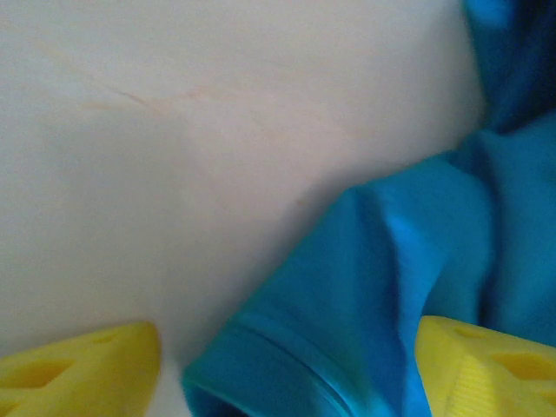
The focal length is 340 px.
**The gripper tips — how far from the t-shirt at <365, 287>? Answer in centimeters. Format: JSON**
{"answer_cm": 2.6}

